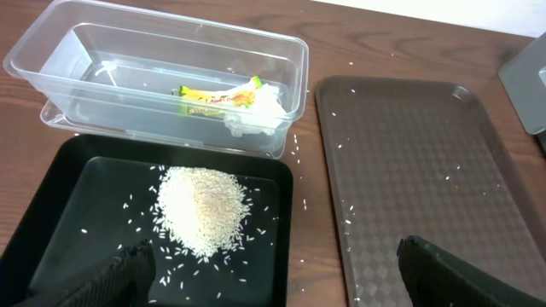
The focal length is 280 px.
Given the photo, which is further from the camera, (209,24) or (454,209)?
(454,209)

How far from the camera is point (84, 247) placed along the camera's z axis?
0.300 meters

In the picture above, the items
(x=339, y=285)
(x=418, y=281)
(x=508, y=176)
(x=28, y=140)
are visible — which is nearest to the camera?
(x=418, y=281)

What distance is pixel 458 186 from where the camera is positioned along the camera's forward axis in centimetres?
40.7

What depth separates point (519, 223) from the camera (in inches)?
15.40

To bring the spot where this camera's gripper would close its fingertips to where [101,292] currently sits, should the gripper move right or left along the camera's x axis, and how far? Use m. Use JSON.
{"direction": "left", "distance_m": 0.044}

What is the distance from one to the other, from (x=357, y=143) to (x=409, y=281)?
342mm

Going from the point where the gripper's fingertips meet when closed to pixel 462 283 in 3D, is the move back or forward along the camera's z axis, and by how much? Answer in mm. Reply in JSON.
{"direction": "back", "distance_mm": 29}

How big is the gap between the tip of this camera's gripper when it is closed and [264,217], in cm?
25.3

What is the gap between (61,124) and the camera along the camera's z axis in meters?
0.369

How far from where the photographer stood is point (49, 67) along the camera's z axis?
0.337 meters

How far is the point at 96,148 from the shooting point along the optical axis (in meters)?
0.343

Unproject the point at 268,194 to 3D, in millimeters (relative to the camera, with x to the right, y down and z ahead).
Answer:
(-9, 52, 360)

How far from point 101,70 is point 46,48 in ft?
0.296

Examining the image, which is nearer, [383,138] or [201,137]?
[201,137]

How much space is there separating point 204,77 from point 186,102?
6.48 inches

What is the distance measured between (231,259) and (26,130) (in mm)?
317

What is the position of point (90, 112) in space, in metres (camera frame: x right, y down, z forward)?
(-0.231, -0.051, 0.344)

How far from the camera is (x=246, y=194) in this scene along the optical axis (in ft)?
1.166

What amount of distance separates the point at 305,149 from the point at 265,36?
0.535 ft

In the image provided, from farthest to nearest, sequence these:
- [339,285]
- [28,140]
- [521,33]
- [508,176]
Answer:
[521,33]
[508,176]
[28,140]
[339,285]

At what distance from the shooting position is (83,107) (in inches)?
13.13

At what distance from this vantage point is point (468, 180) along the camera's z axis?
16.32 inches

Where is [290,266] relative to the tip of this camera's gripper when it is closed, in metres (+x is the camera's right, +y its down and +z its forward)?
(0.019, 0.098, 0.229)

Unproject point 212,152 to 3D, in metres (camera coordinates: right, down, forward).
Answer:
(-0.079, -0.002, 0.350)

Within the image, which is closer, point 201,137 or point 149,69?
point 201,137

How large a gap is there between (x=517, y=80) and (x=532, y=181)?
20.1 cm
